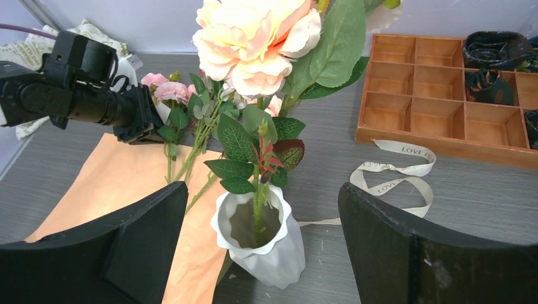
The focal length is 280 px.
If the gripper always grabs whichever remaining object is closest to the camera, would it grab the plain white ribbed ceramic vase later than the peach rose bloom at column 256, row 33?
yes

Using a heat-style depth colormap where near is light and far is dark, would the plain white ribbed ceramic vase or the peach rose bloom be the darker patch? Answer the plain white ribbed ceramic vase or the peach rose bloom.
the plain white ribbed ceramic vase

